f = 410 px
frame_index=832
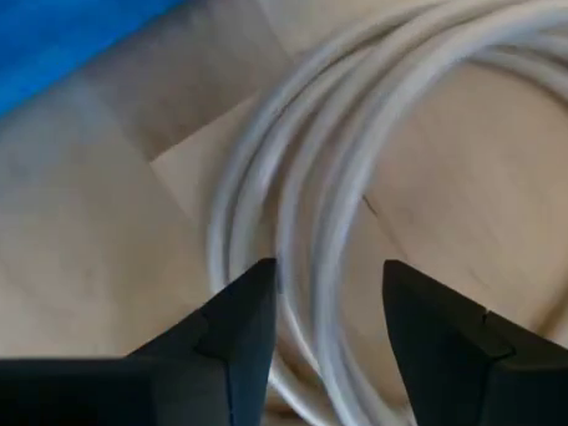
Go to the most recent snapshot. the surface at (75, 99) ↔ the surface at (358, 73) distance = 74 millimetres
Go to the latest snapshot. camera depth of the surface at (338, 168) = 108 millimetres
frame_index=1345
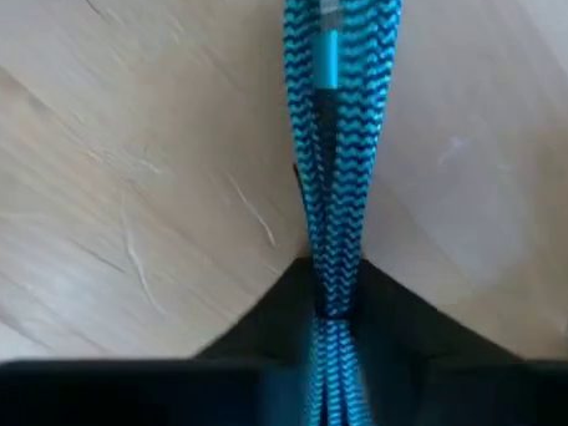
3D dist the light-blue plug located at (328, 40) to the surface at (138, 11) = 42 millimetres
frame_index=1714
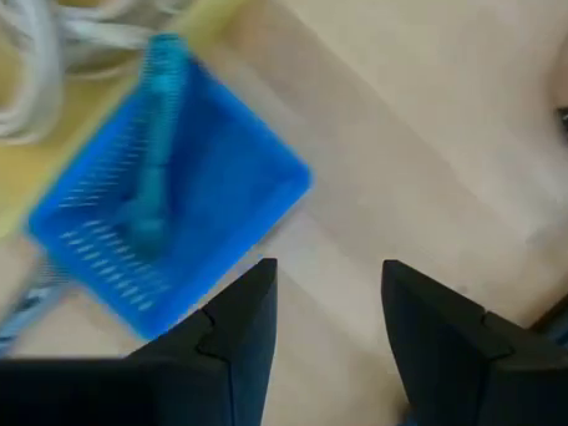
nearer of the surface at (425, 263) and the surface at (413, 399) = the surface at (413, 399)
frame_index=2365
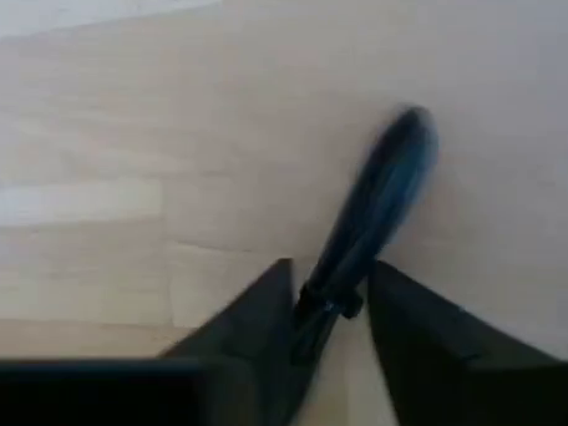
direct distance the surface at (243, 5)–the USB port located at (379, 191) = 61 millimetres
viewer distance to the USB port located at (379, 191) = 93 millimetres
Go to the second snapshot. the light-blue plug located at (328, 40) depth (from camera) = 81 millimetres
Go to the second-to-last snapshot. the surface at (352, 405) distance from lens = 326 millimetres
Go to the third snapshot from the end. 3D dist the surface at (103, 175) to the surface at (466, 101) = 89 millimetres
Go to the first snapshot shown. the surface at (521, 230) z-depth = 123 millimetres
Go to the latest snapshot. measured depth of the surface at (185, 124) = 114 millimetres
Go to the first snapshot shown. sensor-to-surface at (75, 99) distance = 106 millimetres
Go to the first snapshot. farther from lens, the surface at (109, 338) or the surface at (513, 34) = the surface at (109, 338)
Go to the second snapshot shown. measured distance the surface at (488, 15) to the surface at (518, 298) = 74 millimetres
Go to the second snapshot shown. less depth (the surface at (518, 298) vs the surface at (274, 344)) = the surface at (274, 344)
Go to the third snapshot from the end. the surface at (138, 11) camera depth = 87 millimetres
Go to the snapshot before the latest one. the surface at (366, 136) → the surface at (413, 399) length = 228 millimetres
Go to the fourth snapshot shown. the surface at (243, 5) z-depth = 106 millimetres
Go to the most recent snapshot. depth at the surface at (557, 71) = 90 millimetres
